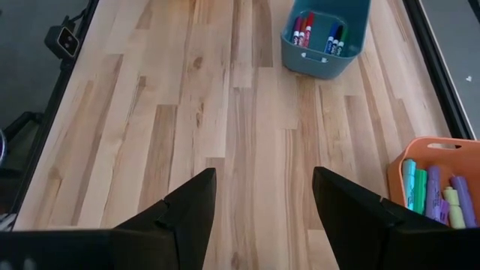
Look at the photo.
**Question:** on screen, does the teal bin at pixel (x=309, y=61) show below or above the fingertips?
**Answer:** above

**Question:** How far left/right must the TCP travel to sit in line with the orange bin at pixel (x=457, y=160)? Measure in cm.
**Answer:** 32.2 centimeters to the right

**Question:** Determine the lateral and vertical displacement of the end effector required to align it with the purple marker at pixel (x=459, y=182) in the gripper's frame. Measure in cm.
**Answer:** 32.8 centimeters to the right, 14.9 centimeters down

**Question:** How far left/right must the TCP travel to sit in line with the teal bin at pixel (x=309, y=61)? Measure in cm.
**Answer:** 10.5 centimeters to the right

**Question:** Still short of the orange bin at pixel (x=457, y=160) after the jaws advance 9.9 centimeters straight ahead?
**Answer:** yes

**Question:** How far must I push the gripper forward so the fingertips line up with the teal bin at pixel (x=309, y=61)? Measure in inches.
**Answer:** 14.1 inches

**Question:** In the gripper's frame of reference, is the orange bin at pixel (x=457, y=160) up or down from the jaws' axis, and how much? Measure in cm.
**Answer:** 11.4 centimeters down

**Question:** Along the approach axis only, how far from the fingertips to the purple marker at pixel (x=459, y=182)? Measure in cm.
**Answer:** 23.4 centimeters

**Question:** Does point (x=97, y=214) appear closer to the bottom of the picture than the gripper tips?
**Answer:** yes

